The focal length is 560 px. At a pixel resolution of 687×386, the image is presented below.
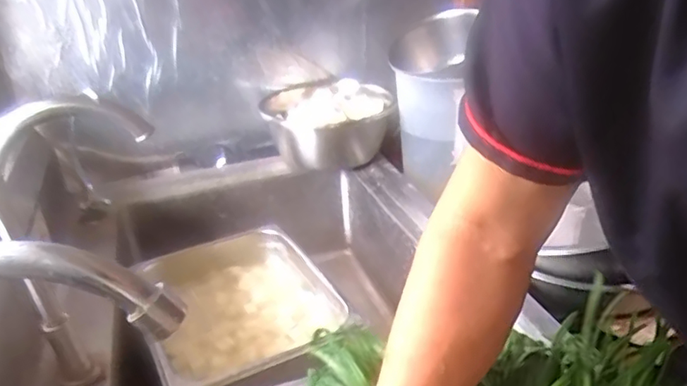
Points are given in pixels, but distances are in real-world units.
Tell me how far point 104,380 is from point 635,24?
583 millimetres

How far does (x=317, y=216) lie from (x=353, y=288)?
15.6 cm

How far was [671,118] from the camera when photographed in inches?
9.91

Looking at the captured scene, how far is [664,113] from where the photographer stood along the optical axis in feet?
0.833

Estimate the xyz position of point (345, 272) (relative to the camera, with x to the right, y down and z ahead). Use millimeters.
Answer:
(5, 156, 1109)

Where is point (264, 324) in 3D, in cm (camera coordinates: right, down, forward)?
(-11.5, 19.1, 82.0)

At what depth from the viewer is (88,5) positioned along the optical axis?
990mm

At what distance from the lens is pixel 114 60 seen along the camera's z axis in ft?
3.410

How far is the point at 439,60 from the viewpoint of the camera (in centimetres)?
103.2

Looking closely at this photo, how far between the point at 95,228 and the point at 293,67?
49.4 centimetres

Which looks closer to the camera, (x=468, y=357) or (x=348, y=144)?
(x=468, y=357)

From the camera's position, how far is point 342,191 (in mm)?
1082

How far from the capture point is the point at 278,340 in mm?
797

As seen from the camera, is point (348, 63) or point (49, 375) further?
point (348, 63)

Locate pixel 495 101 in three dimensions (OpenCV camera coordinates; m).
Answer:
(0.093, -0.056, 0.345)

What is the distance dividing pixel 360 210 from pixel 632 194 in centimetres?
75.1

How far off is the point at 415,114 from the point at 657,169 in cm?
70.7

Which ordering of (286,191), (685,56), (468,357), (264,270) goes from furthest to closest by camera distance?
1. (286,191)
2. (264,270)
3. (468,357)
4. (685,56)

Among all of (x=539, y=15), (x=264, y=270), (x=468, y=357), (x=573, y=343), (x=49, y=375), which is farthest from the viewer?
(x=264, y=270)

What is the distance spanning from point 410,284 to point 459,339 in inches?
2.12

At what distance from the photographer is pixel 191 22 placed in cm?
101.2

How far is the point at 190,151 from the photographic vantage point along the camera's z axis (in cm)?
114.1

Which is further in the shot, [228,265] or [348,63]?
[348,63]
